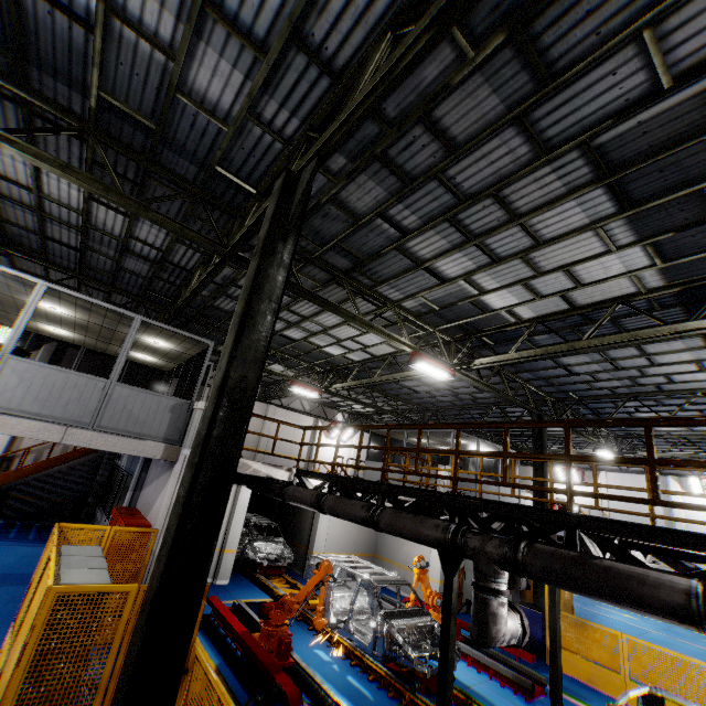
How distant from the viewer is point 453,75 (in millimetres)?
4527

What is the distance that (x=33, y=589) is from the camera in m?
6.32

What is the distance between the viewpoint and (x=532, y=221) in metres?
6.64

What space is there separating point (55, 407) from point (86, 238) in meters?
4.96

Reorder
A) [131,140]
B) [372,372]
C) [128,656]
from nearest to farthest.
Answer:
1. [128,656]
2. [131,140]
3. [372,372]

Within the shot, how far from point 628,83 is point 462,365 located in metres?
7.78

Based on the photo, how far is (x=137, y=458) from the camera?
13047 millimetres

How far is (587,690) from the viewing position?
30.9 ft

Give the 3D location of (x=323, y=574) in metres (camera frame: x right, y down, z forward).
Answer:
(-0.72, 5.48, 8.74)

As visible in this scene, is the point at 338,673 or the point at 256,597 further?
the point at 256,597

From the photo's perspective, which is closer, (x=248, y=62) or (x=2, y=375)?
(x=248, y=62)

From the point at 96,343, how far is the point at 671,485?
108 ft

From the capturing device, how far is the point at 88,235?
32.0ft

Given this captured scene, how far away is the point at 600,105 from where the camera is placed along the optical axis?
4629 mm

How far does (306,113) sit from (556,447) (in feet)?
94.8

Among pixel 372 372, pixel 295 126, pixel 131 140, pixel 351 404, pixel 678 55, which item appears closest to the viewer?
pixel 678 55

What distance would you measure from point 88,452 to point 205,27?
16.9 m

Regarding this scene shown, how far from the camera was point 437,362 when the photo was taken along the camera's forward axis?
36.1 ft

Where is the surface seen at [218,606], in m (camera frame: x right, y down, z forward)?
(-3.40, 6.42, 8.95)

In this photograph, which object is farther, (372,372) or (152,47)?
(372,372)

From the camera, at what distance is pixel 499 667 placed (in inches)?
354

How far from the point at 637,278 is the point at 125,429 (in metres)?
12.2

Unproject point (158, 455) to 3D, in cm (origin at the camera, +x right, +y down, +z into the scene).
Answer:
(-494, 259, 895)
